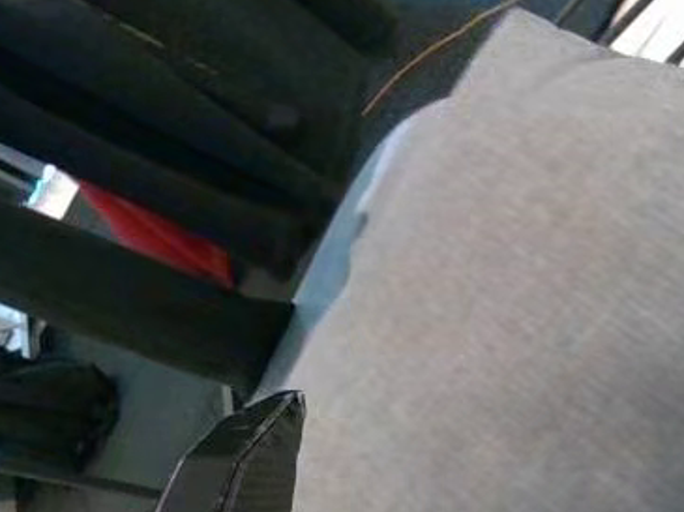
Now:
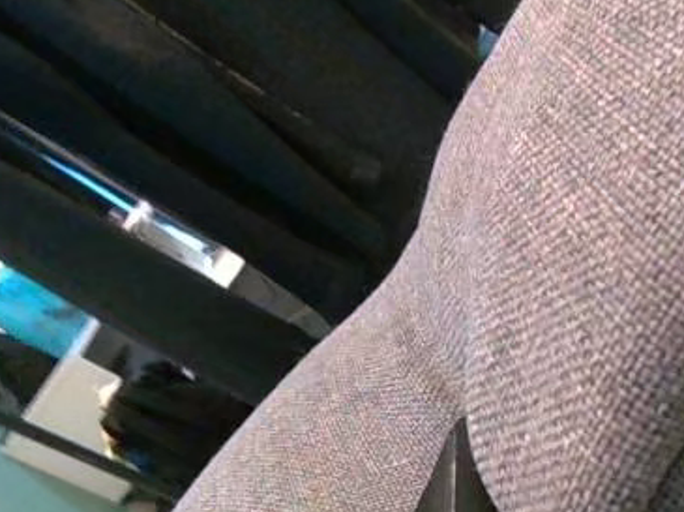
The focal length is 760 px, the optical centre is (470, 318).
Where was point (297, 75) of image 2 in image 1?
[192, 22]
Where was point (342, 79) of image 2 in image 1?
[237, 22]
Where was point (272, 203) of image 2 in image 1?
[193, 158]
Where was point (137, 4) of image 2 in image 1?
out of view
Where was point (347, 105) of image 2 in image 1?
[247, 50]
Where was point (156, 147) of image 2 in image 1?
[62, 110]
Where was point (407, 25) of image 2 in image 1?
out of view
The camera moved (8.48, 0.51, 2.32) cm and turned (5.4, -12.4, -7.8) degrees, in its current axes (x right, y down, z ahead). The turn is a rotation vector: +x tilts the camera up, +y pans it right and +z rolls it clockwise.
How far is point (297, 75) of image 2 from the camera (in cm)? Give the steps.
Match in image 1: (192, 22)
Lens distortion: small
Without the rotation = (192, 22) rotated by (-5.4, 12.4, 7.8) degrees = (407, 92)
Parallax in x = 407 − 297 = 110 px
Pixels from centre = 407 − 470 = -63 px
Depth = (focal length × move right − pixels from centre × move ahead) / parallax = (760 × 8.48 − (-63) × 2.32) / 110 = (6444.8 − (-146.16)) / 110 = 6590.96 / 110 = 59.9 cm
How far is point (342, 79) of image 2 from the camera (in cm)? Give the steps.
Match in image 1: (237, 22)
Lens distortion: small
Without the rotation = (237, 22) rotated by (-5.4, 12.4, 7.8) degrees = (447, 95)
Parallax in x = 447 − 342 = 105 px
Pixels from centre = 447 − 470 = -23 px
Depth = (focal length × move right − pixels from centre × move ahead) / parallax = (760 × 8.48 − (-23) × 2.32) / 105 = (6444.8 − (-53.36)) / 105 = 6498.16 / 105 = 61.9 cm
